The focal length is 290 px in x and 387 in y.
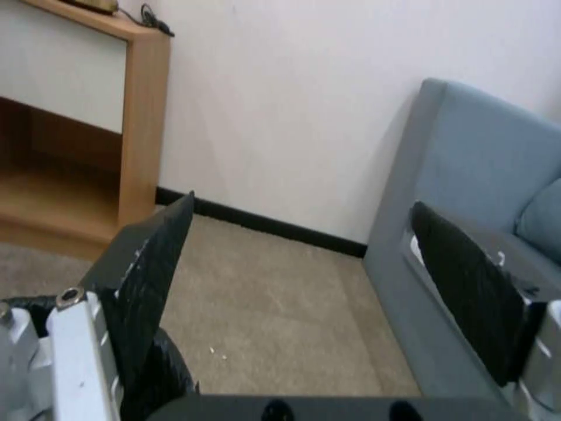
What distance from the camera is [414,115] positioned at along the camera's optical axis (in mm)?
978

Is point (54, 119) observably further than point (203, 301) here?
Yes

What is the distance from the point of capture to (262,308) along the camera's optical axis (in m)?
0.785

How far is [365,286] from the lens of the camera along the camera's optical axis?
1028mm

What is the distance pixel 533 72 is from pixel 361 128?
0.613m

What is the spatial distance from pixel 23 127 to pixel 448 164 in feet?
4.259

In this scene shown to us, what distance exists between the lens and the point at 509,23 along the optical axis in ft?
3.042

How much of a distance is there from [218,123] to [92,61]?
16.62 inches

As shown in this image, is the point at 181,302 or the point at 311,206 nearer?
the point at 181,302

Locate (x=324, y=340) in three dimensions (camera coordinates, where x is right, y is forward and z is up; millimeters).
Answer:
(119, 766, -264)

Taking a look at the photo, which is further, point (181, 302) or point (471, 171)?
point (471, 171)

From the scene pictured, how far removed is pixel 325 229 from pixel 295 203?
5.91 inches

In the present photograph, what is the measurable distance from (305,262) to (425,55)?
0.659 metres

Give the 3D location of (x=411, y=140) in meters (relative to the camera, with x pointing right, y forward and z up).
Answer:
(0.448, 0.975, 0.176)

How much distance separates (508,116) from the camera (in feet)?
2.868

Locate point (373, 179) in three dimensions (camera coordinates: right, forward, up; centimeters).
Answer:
(35.0, 107.8, 8.3)

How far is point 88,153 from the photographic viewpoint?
914 mm

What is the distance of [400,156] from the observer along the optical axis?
102.0cm

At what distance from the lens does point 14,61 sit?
55.3 cm

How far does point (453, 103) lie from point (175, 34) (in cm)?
85.9

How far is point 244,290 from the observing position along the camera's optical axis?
0.814 metres
